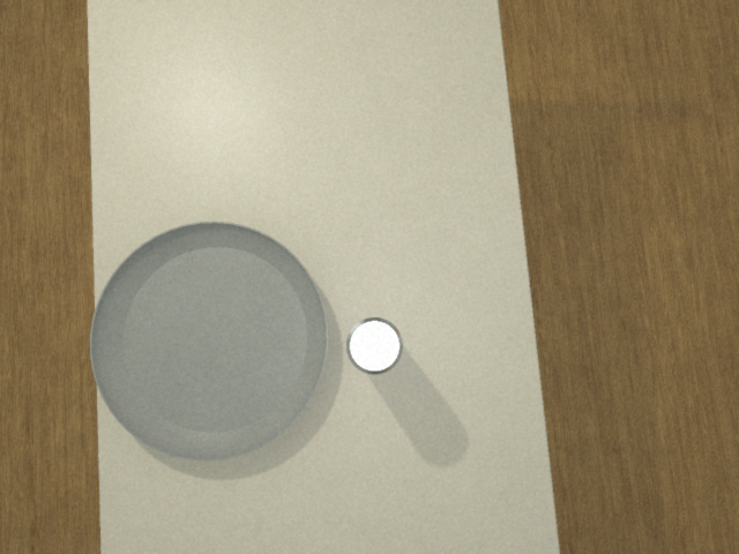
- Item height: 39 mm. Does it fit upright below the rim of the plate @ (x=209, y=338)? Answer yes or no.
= no
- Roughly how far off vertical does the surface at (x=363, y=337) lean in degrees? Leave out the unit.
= 90
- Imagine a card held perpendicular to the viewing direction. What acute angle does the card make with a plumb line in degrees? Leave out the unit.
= 84
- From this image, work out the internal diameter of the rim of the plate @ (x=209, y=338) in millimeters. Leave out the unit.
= 263
